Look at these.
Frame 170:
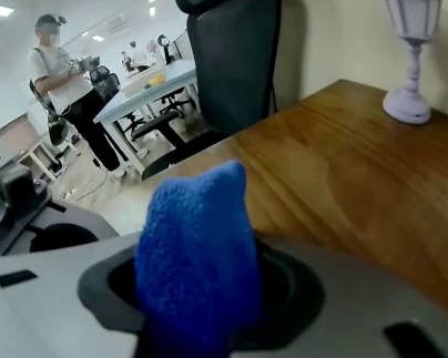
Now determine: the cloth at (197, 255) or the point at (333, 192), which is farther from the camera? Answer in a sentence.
When the cloth at (197, 255) and the point at (333, 192) are compared by camera distance, the farther is the point at (333, 192).

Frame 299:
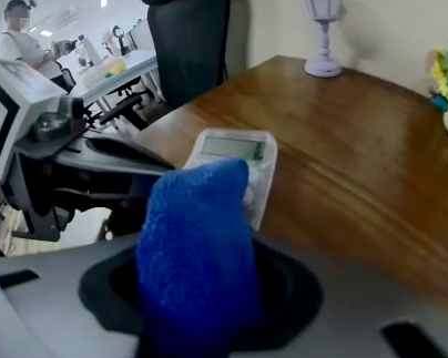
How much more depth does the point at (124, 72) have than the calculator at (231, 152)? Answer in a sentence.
Seen from the camera, the point at (124, 72) lies further off than the calculator at (231, 152) by about 0.54 metres.

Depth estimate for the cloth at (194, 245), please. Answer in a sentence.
The depth at the cloth at (194, 245) is 0.07 metres.

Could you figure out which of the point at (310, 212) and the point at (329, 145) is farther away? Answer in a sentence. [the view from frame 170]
Between the point at (329, 145) and the point at (310, 212), the one that lies farther from the camera is the point at (329, 145).

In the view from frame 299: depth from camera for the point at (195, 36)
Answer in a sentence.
Seen from the camera, the point at (195, 36) lies at a depth of 0.41 metres.

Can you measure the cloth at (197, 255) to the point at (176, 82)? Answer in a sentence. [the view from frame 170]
The cloth at (197, 255) and the point at (176, 82) sit about 0.96 metres from each other.

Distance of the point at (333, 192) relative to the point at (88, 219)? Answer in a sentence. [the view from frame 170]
A straight line from the point at (88, 219) to the point at (333, 192) would be 0.22 metres long.

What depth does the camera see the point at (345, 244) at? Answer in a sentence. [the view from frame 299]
Along the camera's viewing axis, the point at (345, 244) is 0.13 metres out.

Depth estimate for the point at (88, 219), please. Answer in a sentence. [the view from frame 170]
The range from the camera to the point at (88, 219) is 0.11 metres.

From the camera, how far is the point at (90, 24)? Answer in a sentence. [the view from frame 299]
The point at (90, 24) has a depth from the camera of 1.96 metres.

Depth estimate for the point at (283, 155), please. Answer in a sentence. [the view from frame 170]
The point at (283, 155) sits 0.21 metres from the camera.

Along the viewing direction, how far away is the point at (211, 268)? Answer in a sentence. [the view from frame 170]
The distance from the camera to the point at (211, 268) is 0.07 metres.

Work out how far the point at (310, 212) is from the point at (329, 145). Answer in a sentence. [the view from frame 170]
The distance of the point at (310, 212) from the point at (329, 145) is about 0.10 metres.

